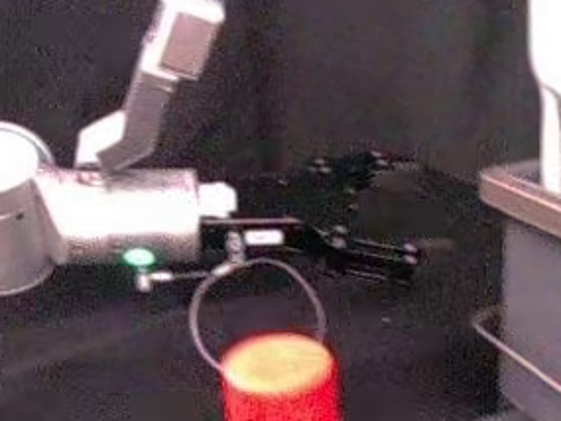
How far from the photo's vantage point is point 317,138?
3.057 ft

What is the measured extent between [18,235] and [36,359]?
0.134m

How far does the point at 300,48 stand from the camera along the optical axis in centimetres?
88.7

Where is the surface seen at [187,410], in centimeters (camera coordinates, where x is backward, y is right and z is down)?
(-46.6, -5.6, 12.1)

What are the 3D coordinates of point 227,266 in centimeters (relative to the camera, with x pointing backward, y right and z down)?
(-44.0, -3.0, 3.2)

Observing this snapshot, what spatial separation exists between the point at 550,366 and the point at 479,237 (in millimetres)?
311

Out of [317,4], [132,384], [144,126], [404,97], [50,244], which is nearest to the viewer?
[144,126]

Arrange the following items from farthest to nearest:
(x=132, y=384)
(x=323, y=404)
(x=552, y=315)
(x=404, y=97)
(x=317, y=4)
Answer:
(x=404, y=97) > (x=317, y=4) > (x=132, y=384) > (x=552, y=315) > (x=323, y=404)

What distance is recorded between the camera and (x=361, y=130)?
942 millimetres

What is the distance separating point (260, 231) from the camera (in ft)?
1.498

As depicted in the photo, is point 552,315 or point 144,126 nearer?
point 552,315

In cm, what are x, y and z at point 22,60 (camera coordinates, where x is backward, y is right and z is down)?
(-79.6, -26.3, -15.3)

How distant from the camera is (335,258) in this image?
0.457m

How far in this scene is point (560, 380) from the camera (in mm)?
351

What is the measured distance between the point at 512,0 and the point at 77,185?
663 mm

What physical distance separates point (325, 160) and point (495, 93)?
1.710ft

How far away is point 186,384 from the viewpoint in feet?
1.607

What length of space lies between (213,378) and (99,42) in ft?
1.458

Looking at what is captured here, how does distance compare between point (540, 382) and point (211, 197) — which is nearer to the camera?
point (540, 382)

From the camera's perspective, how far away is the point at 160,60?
0.377m

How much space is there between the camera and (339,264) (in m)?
0.458

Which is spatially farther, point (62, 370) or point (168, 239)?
point (62, 370)

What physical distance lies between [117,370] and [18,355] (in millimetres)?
80
